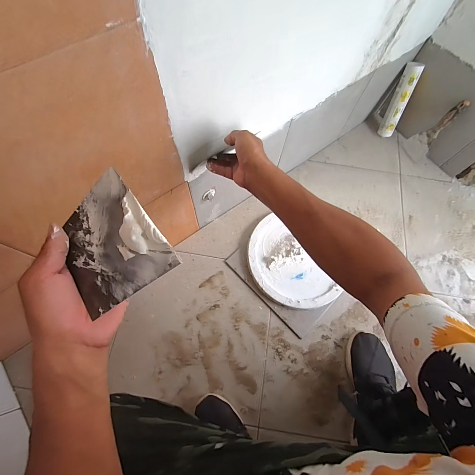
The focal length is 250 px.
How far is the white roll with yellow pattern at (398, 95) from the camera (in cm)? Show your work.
Endpoints: (417, 62), (381, 137)
True size ≈ 27.5 cm
Size in pixels = √((417 − 381)² + (137 − 62)²) = 83 px
Depth = focal length × true size / size in pixels = 250 × 27.5 / 83 = 82.8 cm
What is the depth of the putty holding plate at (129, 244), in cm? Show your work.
Endpoints: (101, 176), (165, 273)
True size ≈ 11.2 cm
Size in pixels = √((165 − 101)² + (273 − 176)²) = 116 px
Depth = focal length × true size / size in pixels = 250 × 11.2 / 116 = 24.1 cm
